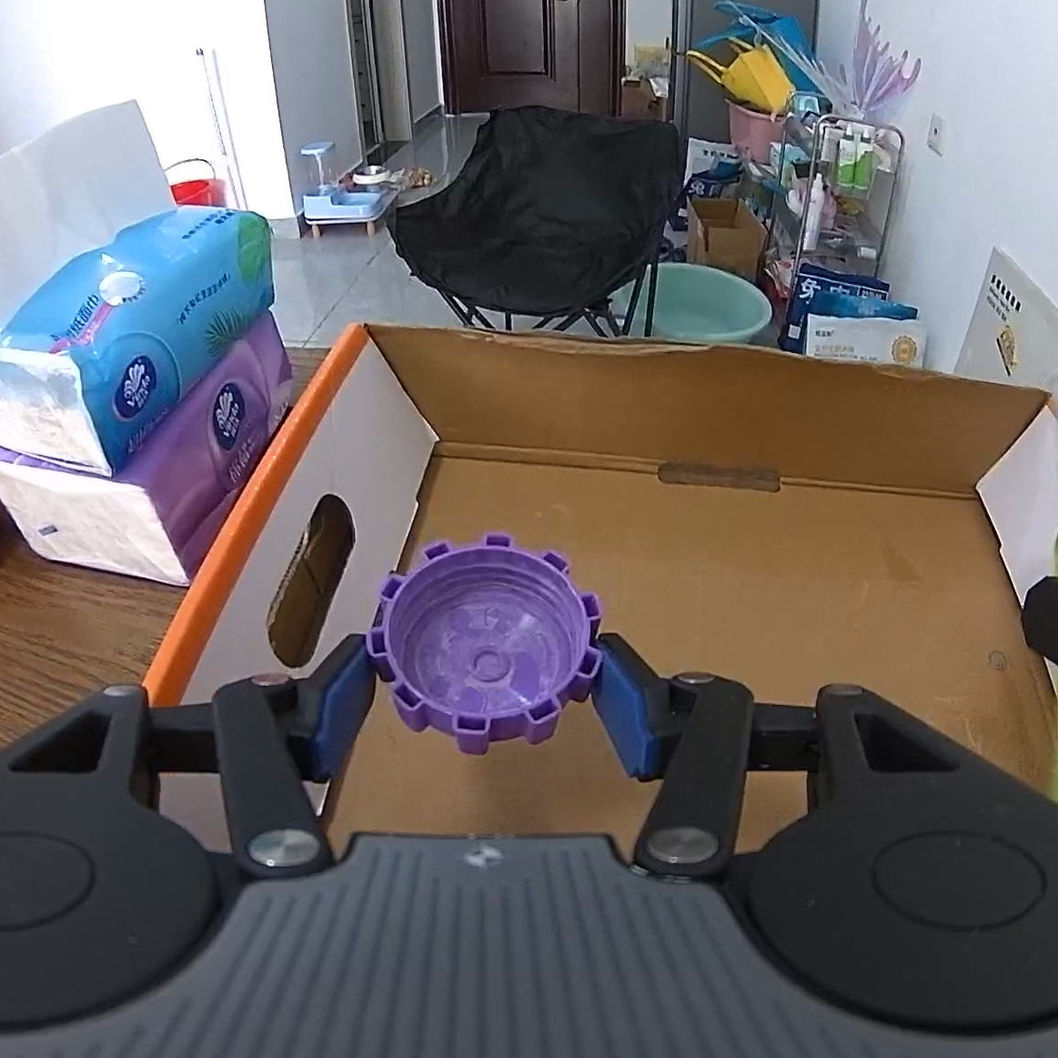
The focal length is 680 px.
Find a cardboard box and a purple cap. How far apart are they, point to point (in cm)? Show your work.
Cardboard box: pixel (724, 234), depth ≈ 182.8 cm
Purple cap: pixel (481, 637), depth ≈ 15.8 cm
Offset in the image plane ≈ 104.3 cm
Depth offset = 182.8 - 15.8 = 167.0 cm
Total distance = √(offset in the image plane² + depth offset²) = √(104.3² + 167.0²) = 196.9 cm
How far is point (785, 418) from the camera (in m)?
0.277
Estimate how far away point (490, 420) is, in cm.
30.6
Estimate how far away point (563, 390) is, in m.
0.288
